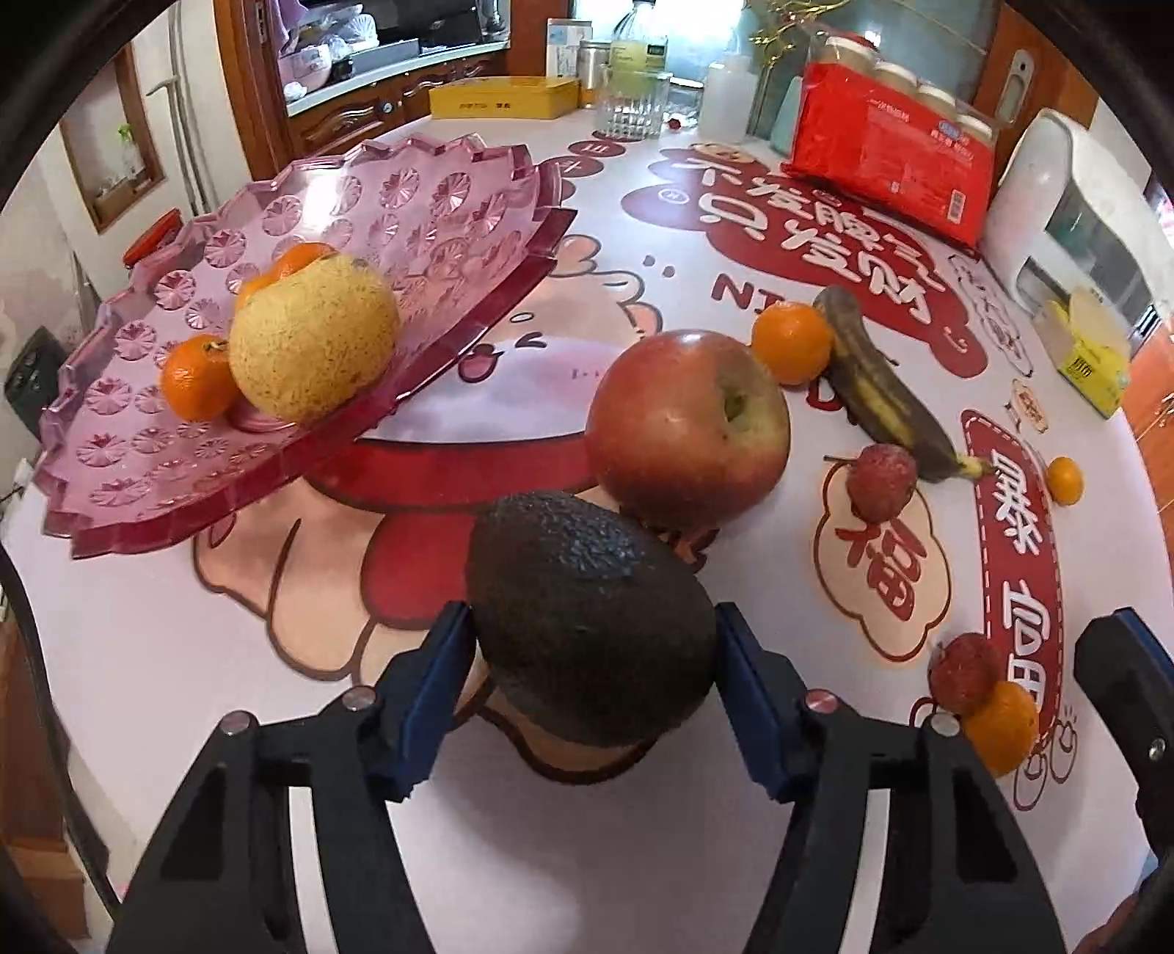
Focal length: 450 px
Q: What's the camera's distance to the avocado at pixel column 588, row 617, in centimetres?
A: Its depth is about 9.1 centimetres.
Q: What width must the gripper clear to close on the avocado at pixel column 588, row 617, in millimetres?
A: About 57 millimetres.
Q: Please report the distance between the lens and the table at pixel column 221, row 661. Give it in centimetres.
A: Somewhere near 12.2 centimetres.
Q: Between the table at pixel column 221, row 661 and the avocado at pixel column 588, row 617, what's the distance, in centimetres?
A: I'd say 14.8 centimetres.
